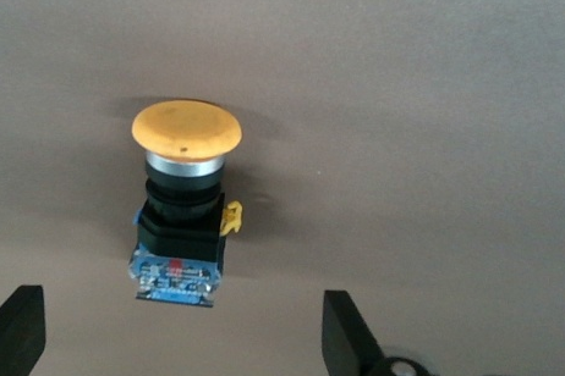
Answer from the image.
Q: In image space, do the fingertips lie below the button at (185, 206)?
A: yes
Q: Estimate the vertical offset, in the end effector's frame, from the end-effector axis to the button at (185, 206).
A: 0.036 m up
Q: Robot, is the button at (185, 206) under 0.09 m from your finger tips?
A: yes
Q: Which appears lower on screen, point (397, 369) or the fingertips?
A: point (397, 369)
